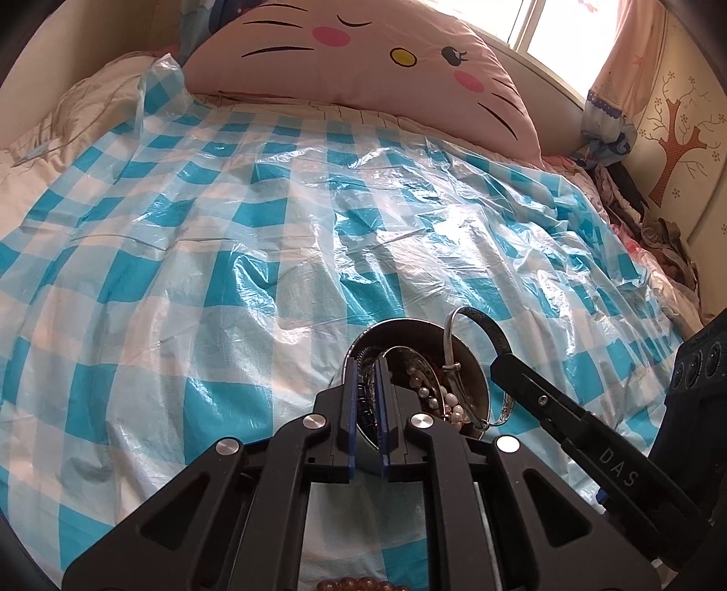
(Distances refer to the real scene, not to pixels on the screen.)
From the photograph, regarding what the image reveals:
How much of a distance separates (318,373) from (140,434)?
0.417ft

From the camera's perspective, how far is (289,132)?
49.3 cm

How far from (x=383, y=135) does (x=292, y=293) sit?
0.522m

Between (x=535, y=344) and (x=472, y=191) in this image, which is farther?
(x=472, y=191)

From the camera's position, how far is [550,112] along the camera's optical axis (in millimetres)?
815

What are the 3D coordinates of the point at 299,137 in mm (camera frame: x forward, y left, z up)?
(482, 123, 319)

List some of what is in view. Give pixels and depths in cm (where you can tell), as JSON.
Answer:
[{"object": "pearl string", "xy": [448, 404]}, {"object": "dark beaded bracelet", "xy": [363, 400]}, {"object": "thin silver bangle", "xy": [477, 325]}, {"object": "pink cat-face pillow", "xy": [363, 49]}, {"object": "blue-and-white checked plastic sheet", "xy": [272, 227], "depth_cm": 26.4}, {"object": "round metal bowl", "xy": [409, 324], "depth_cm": 18.3}]

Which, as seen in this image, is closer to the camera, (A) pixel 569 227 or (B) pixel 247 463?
(B) pixel 247 463

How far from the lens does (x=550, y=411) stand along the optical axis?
10.3cm

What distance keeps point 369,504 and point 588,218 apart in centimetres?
72.1

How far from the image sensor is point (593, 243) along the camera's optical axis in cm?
47.9

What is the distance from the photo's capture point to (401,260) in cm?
27.0

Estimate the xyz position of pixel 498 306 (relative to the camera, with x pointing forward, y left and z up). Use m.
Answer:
(0.261, -0.139, -0.009)

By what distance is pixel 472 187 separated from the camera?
515 mm

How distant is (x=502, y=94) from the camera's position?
1.975ft

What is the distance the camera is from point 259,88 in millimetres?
540

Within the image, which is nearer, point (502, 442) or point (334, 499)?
point (502, 442)

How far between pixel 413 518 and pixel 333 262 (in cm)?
21.5
